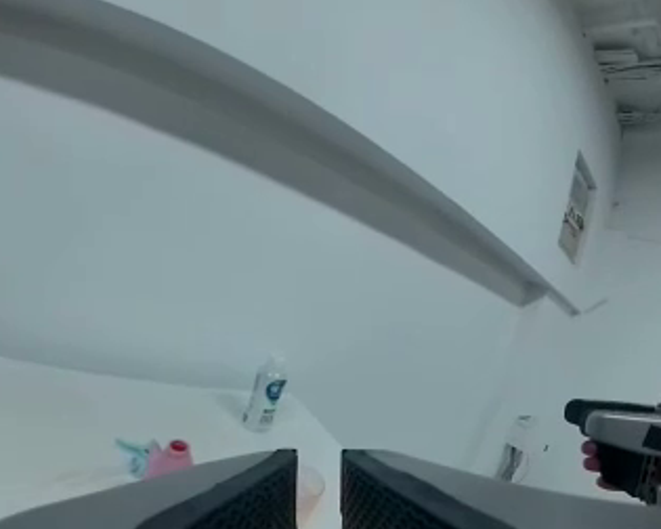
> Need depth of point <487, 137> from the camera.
~103.3 centimeters.
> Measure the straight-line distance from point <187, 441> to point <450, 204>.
~99.3 centimeters.
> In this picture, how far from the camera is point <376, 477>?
~7.9 centimeters.
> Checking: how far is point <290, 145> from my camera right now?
~82.4 centimeters.
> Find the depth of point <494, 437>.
~183.6 centimeters.
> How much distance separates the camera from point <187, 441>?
~51.3 centimeters.
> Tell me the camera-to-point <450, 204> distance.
~101.9 centimeters.
